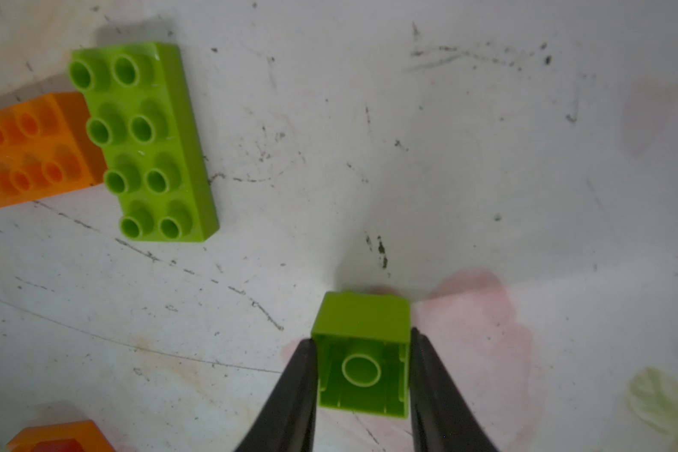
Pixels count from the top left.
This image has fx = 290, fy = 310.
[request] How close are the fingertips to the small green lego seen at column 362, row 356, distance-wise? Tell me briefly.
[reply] I estimate 0.002 m.
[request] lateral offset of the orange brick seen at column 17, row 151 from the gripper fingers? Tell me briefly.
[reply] 0.125 m left.
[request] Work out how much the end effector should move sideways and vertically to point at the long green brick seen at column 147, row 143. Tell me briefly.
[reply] Just 0.068 m left and 0.059 m up.
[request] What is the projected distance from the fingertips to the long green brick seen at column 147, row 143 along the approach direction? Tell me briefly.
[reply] 0.024 m in the pointing direction.
